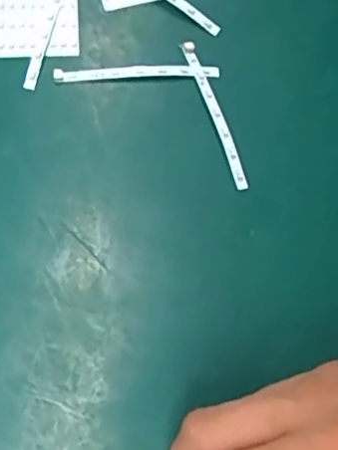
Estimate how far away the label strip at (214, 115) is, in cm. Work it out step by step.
Edge pixels: (189, 41), (248, 188)
Real span ≈ 8.3 cm
Apparent span = √((248 - 189)² + (188 - 41)²) = 158 px
Focal length ≈ 640 px
Distance from the camera = focal length · real span / apparent span = 640 · 8.3 / 158 = 33.6 cm
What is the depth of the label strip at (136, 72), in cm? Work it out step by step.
Edge pixels: (53, 76), (218, 69)
Real span ≈ 8.8 cm
Apparent span = √((218 - 53)² + (76 - 69)²) = 165 px
Distance from the camera = focal length · real span / apparent span = 640 · 8.8 / 165 = 34.1 cm
